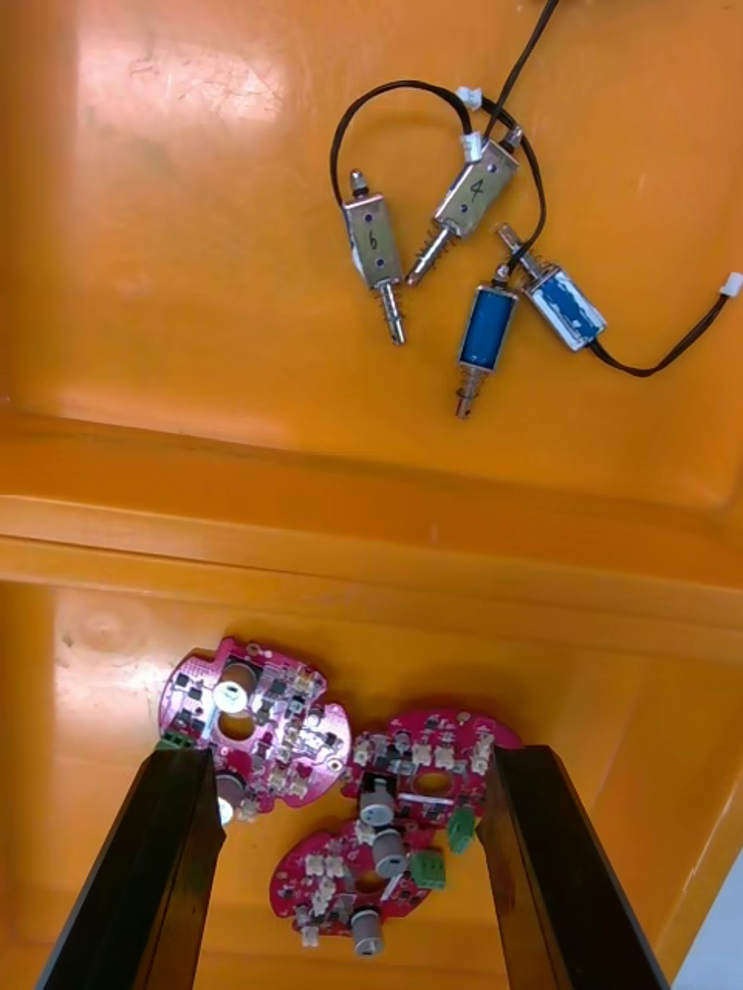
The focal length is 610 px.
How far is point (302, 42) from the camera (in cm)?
20.0
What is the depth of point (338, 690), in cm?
28.7
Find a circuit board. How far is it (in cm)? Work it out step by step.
Pixel: (282, 733)
Endpoints: (195, 652), (317, 798)
Size in pixels = sqrt((317 - 195)^2 + (798 - 652)^2) = 190 px
Real size: about 9.4 cm
Depth = focal length * real size / size in pixels = 610 * 9.4 / 190 = 30.2 cm
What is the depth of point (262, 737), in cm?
28.6
